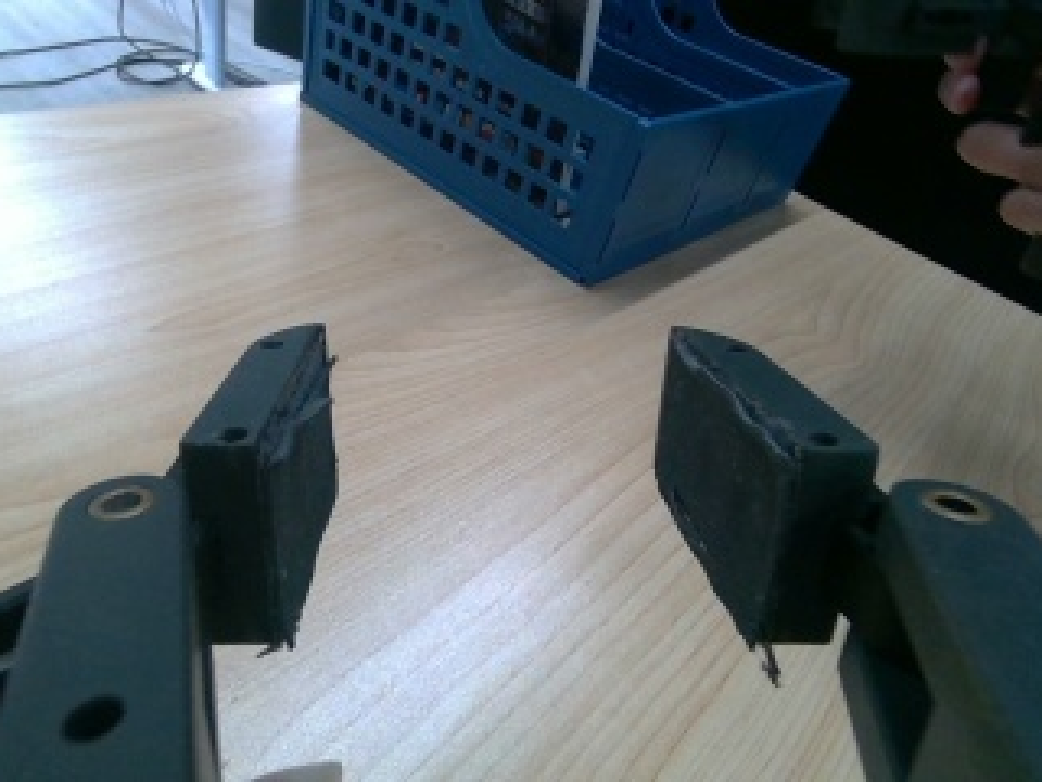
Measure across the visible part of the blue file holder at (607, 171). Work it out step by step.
Actual size ~ 29.8 cm
Edge pixels: (366, 141), (815, 141)
Size in the image = 815 - 366 = 449 px
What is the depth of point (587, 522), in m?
0.248
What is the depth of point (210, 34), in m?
1.871
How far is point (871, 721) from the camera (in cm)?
6.8
